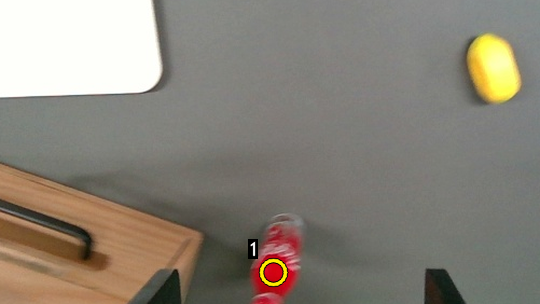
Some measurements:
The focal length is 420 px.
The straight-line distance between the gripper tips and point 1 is 33.8 centimetres.
